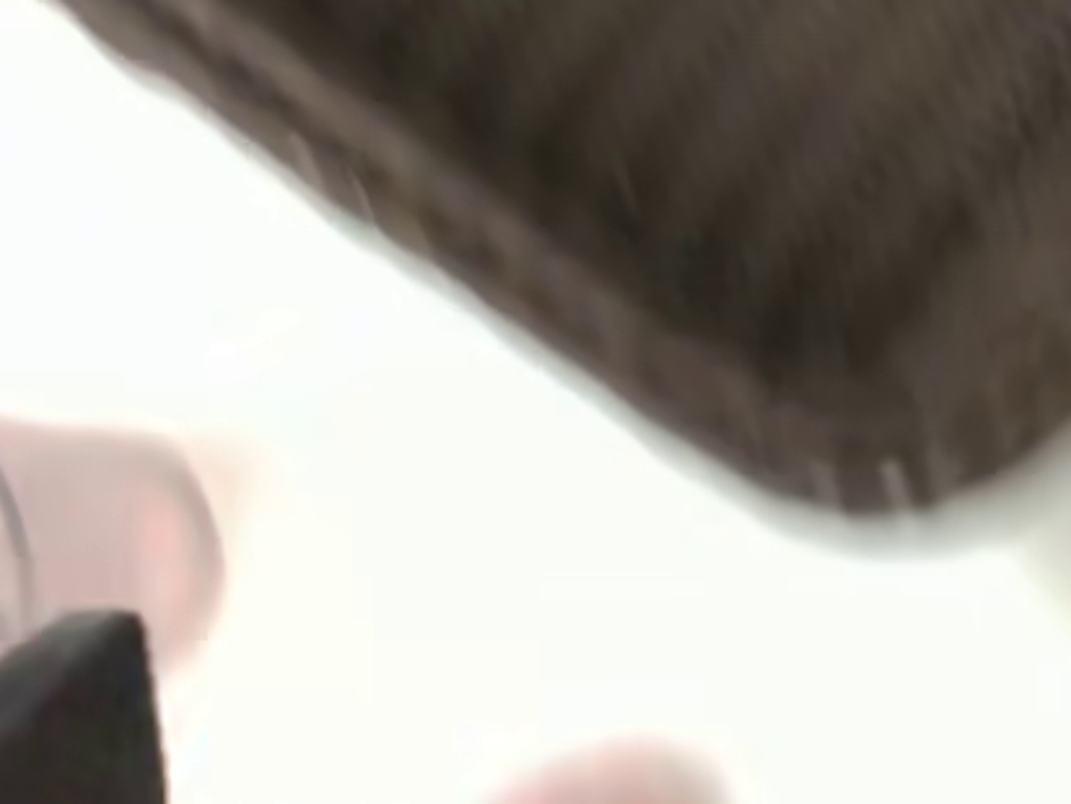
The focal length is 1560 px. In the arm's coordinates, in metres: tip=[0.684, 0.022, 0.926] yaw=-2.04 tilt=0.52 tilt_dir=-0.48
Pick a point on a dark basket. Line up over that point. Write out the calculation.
Dark basket: pixel (851, 143)
Going straight down, the gripper lands at: (714, 562)
Gap right in the image ≈ 0.030 m
Gap up in the image ≈ 0.087 m
Image right, in the arm's axes = (cos(yaw), sin(yaw)) = (cos(-2.04), sin(-2.04)) = (-0.452, -0.892)
Image up, in the arm's axes = (-sin(yaw), cos(yaw)) = (0.892, -0.452)
Move = gap right × image right + gap up × image up = 0.030 × (-0.452, -0.892) + 0.087 × (0.892, -0.452) = (0.064, -0.066) m
Goal = tip + move = (0.684, 0.022) + (0.064, -0.066) = (0.748, -0.044) m
Distance to move = √(0.064² + (-0.066)²) = 0.092 m
Lined up before moving (within 0.02 m)? 0.092 ≥ 0.02, so no
